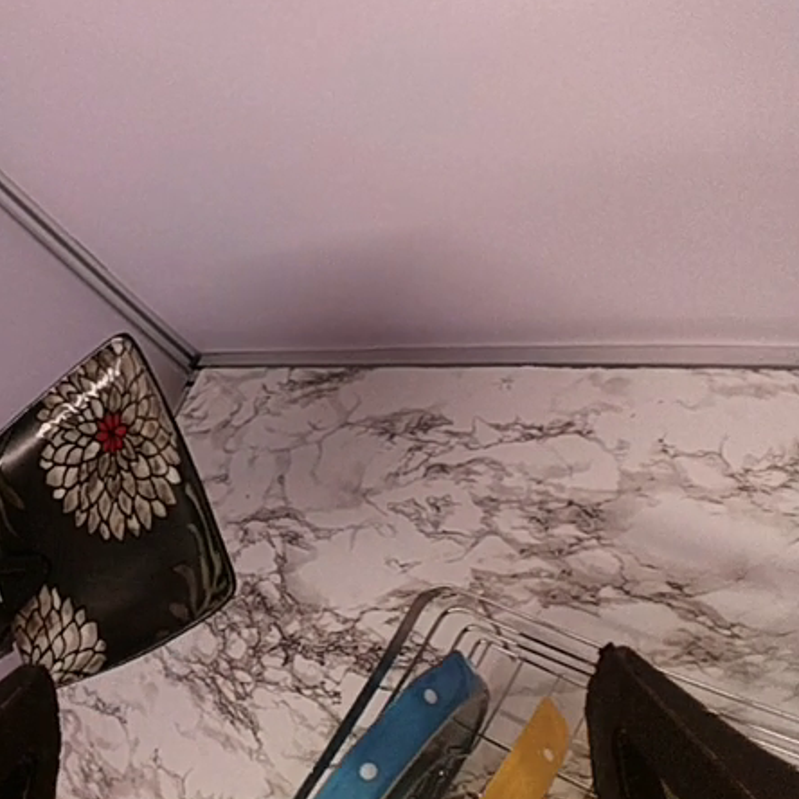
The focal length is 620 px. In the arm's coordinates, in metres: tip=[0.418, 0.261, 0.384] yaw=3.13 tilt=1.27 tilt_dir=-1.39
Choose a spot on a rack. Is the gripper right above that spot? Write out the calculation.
Rack: pixel (526, 655)
Going straight down, the gripper lands at: (621, 782)
Offset right in the image ≈ -0.053 m
Offset up in the image ≈ 0.112 m
Image right, in the arm's axes = (cos(yaw), sin(yaw)) = (cos(3.13), sin(3.13)) = (-1.000, 0.012)
Image up, in the arm's axes = (-sin(yaw), cos(yaw)) = (-0.012, -1.000)
Move = offset right · image right + offset up · image up = -0.053 · (-1.000, 0.012) + 0.112 · (-0.012, -1.000) = (0.052, -0.113) m
Target = tip + move = (0.418, 0.261) + (0.052, -0.113) = (0.470, 0.148) m
Distance to move = √(0.052² + (-0.113)²) = 0.124 m
Lined up (within 0.02 m)? 0.124 ≥ 0.02, so no
